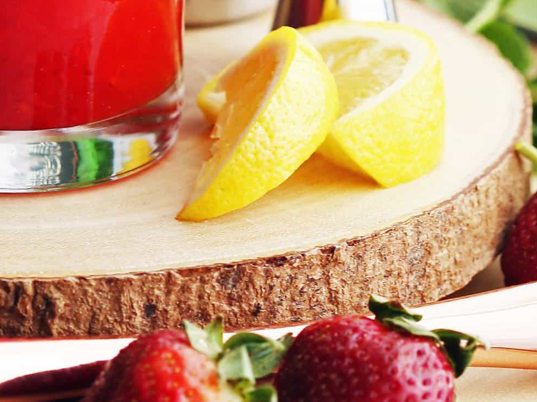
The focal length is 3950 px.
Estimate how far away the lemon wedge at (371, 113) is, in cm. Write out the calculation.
Edges: (382, 22), (382, 186)
Physical size ≈ 3.8 cm
Size in pixels = 186 − 22 = 164 px
Distance = focal length × physical size / size in pixels = 3950 × 3.8 / 164 = 91.5 cm
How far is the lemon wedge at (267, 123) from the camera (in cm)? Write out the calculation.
Edges: (178, 215), (337, 87)
Physical size ≈ 4.6 cm
Size in pixels = √((337 − 178)² + (215 − 87)²) = 204 px
Distance = focal length × physical size / size in pixels = 3950 × 4.6 / 204 = 89.1 cm
